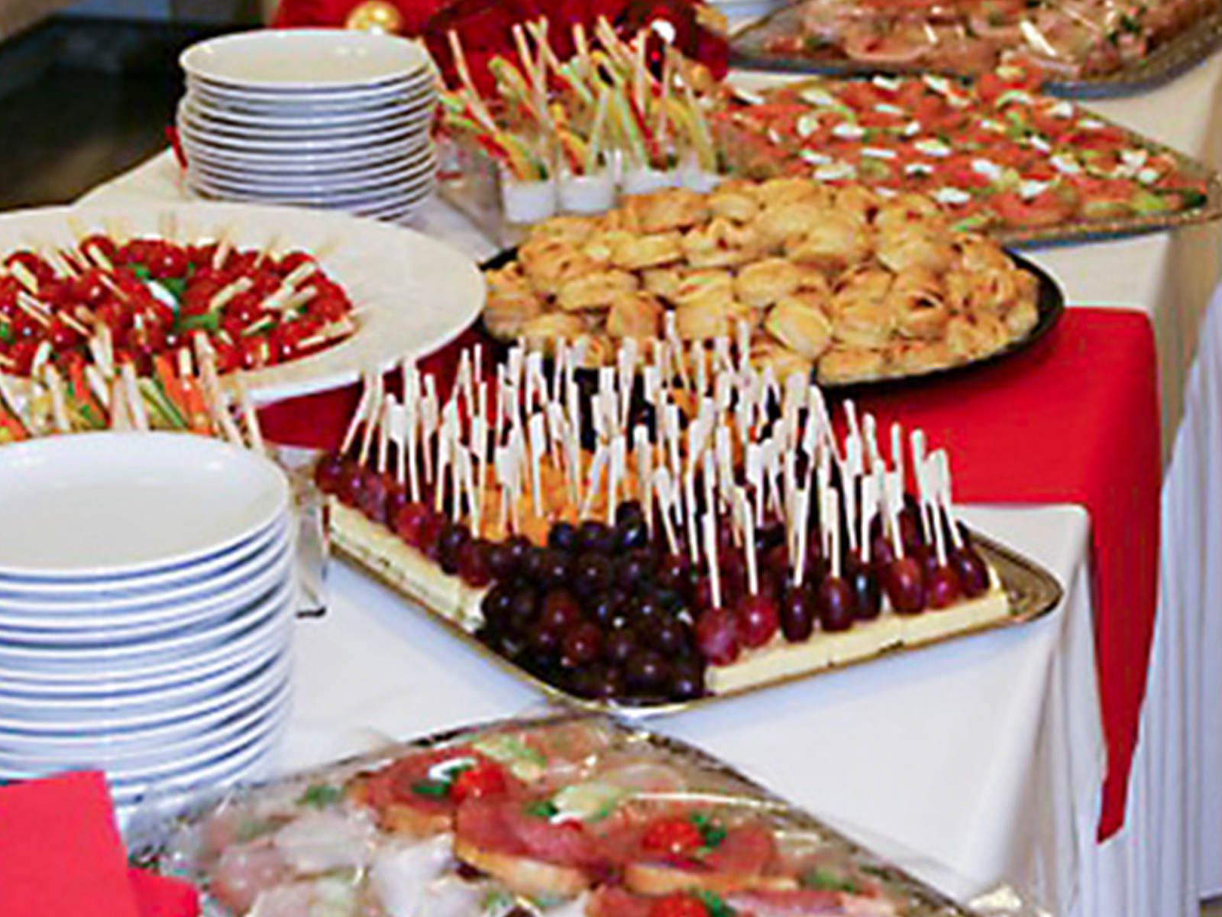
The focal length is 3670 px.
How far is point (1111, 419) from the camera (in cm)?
267.6
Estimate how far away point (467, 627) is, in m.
2.273
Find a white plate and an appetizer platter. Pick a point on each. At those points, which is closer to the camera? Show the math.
White plate: pixel (303, 59), depth ≈ 310.6 cm
Appetizer platter: pixel (665, 526), depth ≈ 229.5 cm
Comparison: 229.5 < 310.6
Closer: appetizer platter
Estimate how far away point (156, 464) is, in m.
2.157
